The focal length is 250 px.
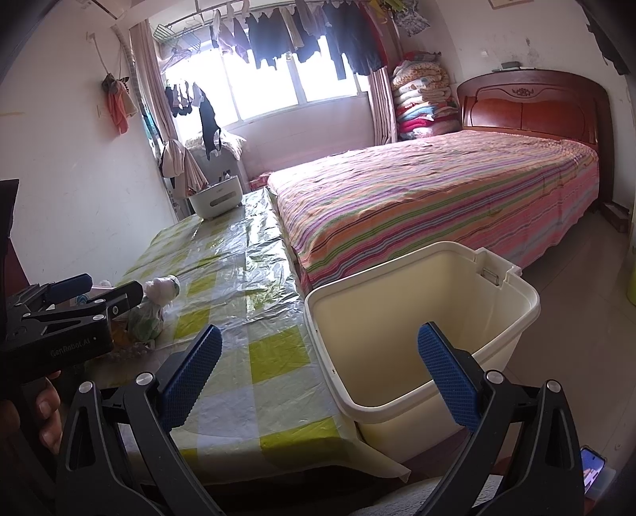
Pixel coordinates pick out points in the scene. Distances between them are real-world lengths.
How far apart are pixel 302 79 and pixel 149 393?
10.580ft

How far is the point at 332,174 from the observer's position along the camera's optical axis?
3.021 feet

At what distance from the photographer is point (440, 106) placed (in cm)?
199.7

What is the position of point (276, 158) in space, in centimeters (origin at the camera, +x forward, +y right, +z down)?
(268.2, -50.9, -120.0)

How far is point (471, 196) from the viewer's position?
50.7 centimetres

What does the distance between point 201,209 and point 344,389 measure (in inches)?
34.13

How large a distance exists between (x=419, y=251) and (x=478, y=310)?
0.383ft

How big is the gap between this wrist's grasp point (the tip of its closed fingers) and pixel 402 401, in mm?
86

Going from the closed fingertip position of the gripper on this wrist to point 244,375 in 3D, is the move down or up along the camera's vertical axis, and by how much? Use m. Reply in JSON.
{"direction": "down", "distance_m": 0.074}

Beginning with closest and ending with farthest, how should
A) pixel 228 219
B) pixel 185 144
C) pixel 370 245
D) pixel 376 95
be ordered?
pixel 370 245
pixel 228 219
pixel 185 144
pixel 376 95

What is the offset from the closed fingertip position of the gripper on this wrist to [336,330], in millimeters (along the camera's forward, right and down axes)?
(165, 20, 51)

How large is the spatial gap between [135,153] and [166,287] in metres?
1.486

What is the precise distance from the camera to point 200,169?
1959 mm

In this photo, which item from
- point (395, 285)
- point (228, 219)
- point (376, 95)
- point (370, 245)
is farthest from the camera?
point (376, 95)

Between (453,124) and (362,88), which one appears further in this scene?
(362,88)

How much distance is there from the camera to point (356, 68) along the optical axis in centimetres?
204.6

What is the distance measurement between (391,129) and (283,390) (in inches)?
119.91

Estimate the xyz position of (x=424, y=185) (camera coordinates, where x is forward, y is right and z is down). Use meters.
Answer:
(0.541, 0.257, -0.183)

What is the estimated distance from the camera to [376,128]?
2711mm

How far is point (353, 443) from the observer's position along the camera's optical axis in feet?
0.459

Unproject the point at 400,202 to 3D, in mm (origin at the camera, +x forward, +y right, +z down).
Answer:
(484, 169, -120)

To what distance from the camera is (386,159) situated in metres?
0.988

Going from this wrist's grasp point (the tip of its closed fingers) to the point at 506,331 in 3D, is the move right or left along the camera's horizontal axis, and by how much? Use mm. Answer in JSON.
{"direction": "right", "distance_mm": 156}

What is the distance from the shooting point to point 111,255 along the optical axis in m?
0.788

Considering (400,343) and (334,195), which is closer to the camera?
(400,343)

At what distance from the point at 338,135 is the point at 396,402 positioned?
10.099 feet
